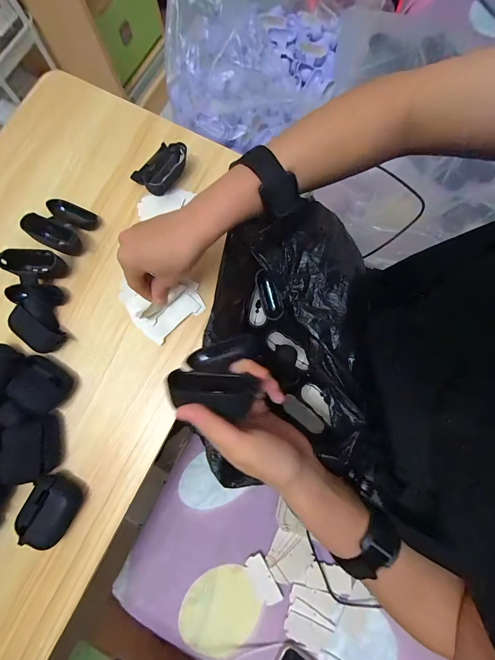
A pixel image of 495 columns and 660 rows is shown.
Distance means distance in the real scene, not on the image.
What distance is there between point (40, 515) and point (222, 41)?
834mm

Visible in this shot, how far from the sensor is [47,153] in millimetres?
410

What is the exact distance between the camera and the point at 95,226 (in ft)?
1.265

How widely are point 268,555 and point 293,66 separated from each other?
93.3cm

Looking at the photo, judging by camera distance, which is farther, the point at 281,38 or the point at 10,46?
the point at 10,46

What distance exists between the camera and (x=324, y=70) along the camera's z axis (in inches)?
25.35

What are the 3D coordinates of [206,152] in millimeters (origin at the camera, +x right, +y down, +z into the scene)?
(-57, -243, 408)

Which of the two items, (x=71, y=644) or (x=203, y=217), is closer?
(x=203, y=217)

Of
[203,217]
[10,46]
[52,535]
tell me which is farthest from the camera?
[10,46]

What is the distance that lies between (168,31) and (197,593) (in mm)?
992

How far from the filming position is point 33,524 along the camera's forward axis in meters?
0.296

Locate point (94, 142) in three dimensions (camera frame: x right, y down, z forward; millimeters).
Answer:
(-211, -259, 411)

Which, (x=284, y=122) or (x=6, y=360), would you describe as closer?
(x=6, y=360)

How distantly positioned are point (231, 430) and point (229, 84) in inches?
26.19

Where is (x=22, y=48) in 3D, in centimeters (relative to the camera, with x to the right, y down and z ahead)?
(-66.9, -83.5, 88.4)

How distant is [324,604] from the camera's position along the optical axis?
439 millimetres

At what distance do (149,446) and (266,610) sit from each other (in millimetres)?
319

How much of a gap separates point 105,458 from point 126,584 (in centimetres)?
24.8

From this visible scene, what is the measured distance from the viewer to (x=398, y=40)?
555 millimetres

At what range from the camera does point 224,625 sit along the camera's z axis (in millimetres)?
419

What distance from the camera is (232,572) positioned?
44.5 centimetres

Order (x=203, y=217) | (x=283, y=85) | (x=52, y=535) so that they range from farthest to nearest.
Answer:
(x=283, y=85)
(x=52, y=535)
(x=203, y=217)

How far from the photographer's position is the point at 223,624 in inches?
16.49
